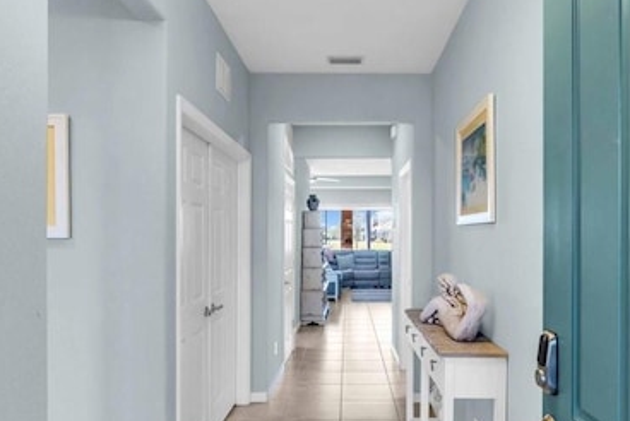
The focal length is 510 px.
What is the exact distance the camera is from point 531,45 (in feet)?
6.19

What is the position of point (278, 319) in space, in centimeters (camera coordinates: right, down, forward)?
(-31, 97, 453)

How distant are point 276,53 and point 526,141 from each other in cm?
226

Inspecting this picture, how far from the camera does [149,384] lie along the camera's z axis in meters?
2.27

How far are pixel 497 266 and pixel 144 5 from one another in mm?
1875

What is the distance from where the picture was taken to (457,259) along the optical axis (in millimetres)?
3159

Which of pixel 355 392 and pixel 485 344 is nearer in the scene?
pixel 485 344

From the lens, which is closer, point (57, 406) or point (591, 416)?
point (591, 416)

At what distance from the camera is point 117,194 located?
2.31m

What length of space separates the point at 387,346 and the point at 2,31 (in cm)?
573

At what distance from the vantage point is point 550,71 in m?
1.01

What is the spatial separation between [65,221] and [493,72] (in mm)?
2040

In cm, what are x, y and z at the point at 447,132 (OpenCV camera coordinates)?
(92, -53, 348)

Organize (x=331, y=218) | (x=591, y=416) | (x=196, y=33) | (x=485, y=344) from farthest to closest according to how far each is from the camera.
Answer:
(x=331, y=218) → (x=196, y=33) → (x=485, y=344) → (x=591, y=416)

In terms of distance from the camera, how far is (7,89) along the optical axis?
1242 mm

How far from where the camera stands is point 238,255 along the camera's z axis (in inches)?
158

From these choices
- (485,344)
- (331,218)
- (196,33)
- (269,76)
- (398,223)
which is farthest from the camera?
(331,218)

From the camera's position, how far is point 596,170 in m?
0.82

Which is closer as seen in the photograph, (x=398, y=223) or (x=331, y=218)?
(x=398, y=223)

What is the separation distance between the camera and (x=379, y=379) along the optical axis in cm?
481

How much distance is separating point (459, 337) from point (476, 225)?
63 centimetres

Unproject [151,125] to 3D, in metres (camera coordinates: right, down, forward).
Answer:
(-0.70, -0.36, 2.30)

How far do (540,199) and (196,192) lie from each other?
1980 millimetres
